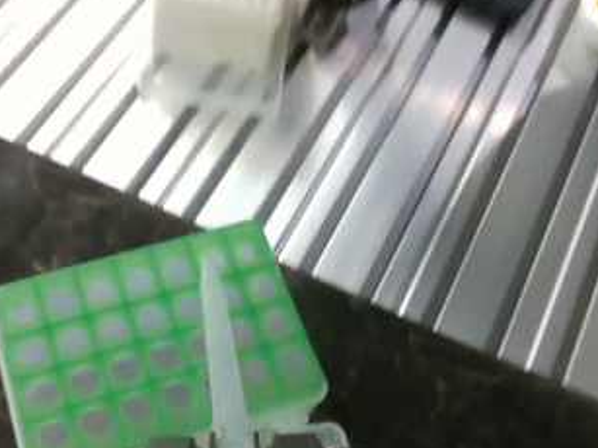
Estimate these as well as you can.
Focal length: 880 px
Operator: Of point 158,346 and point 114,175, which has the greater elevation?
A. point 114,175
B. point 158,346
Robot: B
